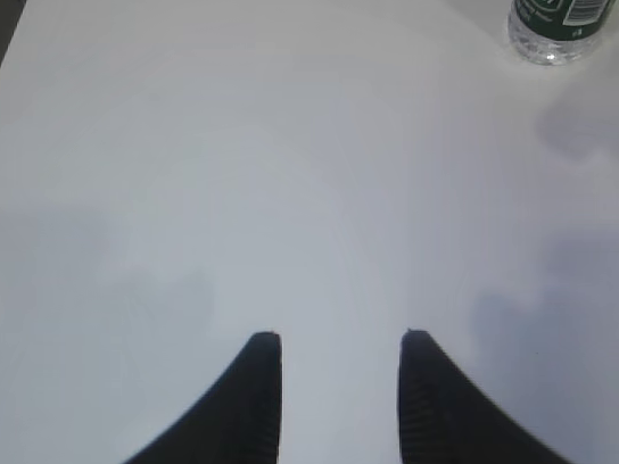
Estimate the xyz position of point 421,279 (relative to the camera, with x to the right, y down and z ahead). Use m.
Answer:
(0.065, 0.027, 0.322)

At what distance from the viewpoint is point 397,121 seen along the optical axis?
0.363m

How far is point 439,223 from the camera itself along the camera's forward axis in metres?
0.334

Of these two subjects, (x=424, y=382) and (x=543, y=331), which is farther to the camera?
(x=543, y=331)

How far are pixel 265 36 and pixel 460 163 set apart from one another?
0.167 meters

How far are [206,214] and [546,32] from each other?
239 millimetres

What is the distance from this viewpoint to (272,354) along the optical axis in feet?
0.347

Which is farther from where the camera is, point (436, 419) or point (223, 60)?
point (223, 60)

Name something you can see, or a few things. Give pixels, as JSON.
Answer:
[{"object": "water bottle", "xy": [562, 9]}]

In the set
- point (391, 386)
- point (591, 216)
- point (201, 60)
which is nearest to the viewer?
point (391, 386)

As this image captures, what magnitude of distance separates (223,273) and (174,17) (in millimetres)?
204

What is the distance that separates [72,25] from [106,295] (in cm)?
21.4

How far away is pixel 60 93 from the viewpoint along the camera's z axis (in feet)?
1.307

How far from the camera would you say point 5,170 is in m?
0.379

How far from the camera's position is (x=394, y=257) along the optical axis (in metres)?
0.329

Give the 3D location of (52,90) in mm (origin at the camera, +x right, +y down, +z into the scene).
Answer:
(-179, -99, 400)

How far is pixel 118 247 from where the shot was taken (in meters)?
0.349

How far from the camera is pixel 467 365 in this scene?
302 mm
